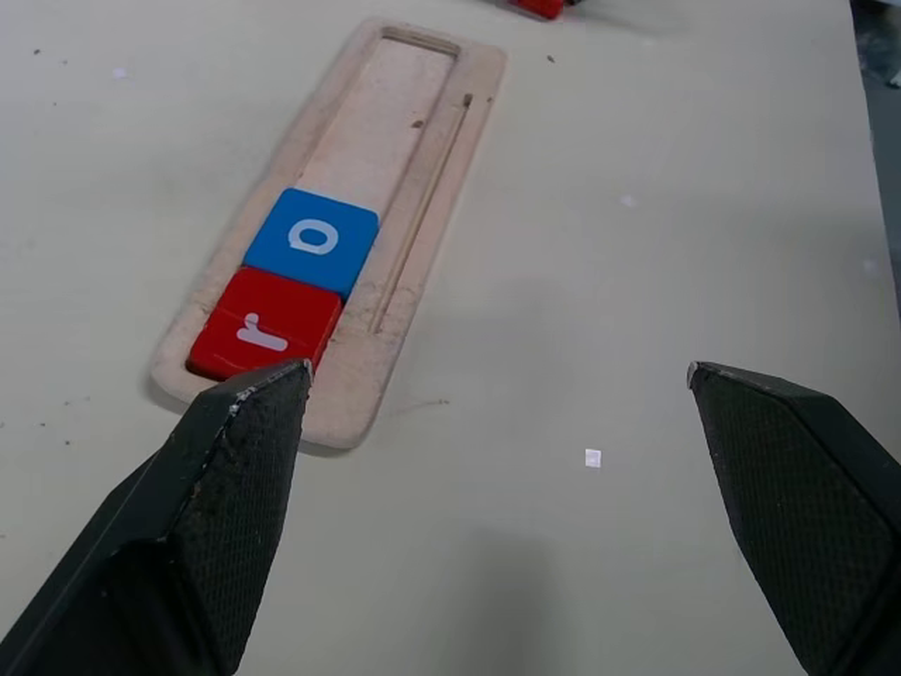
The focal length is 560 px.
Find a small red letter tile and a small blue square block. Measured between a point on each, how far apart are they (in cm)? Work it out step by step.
Small red letter tile: pixel (268, 320), depth ≈ 14.8 cm
Small blue square block: pixel (314, 240), depth ≈ 16.2 cm
Gap in the image plane ≈ 2.5 cm
Depth gap = 16.2 − 14.8 = 1.4 cm
Distance = √(gap in the image plane² + depth gap²) = √(2.5² + 1.4²) = 2.9 cm
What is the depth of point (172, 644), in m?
0.061
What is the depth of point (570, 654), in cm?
12.2
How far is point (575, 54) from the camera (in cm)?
22.6
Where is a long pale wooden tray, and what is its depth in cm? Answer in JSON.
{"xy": [383, 140], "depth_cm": 19.0}
